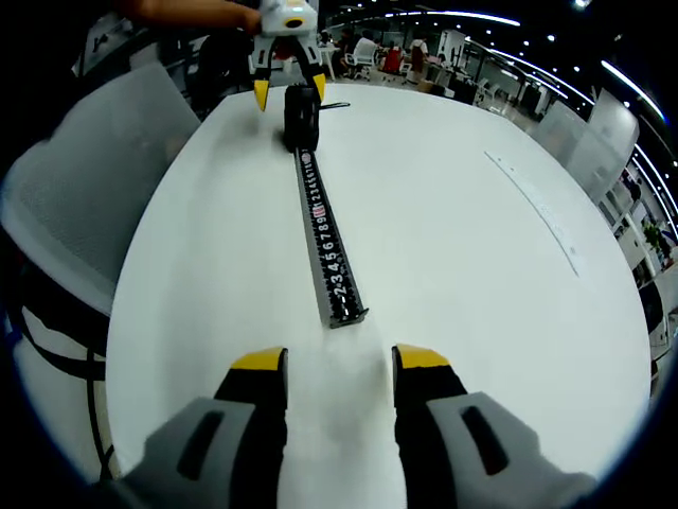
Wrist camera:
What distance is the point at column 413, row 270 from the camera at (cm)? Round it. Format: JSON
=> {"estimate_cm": 18}
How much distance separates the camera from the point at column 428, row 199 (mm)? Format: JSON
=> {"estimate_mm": 239}
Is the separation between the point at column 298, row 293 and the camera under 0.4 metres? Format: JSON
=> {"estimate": true}
